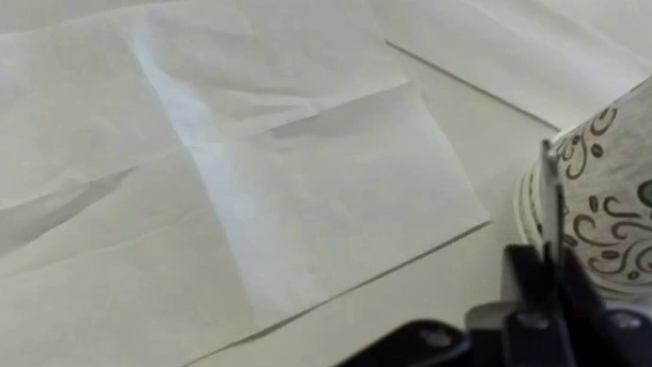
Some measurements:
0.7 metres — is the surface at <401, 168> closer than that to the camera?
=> yes
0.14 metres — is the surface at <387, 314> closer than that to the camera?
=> no
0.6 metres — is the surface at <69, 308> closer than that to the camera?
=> yes
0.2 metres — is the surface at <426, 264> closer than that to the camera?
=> no
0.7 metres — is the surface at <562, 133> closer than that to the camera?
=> yes
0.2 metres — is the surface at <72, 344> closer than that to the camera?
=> no
